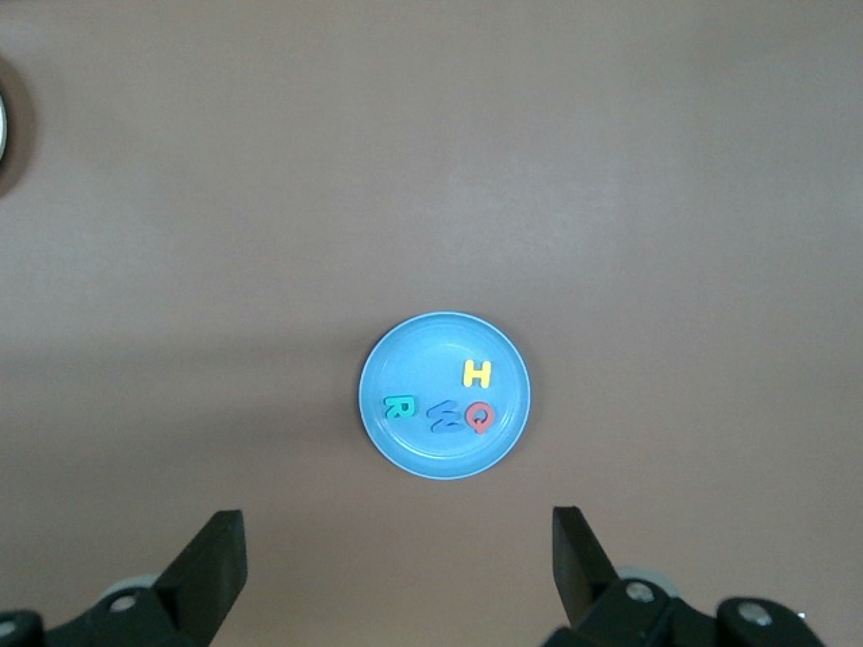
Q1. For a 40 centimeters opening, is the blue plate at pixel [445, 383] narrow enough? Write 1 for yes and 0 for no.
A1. 1

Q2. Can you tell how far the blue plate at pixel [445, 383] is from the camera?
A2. Around 619 millimeters.

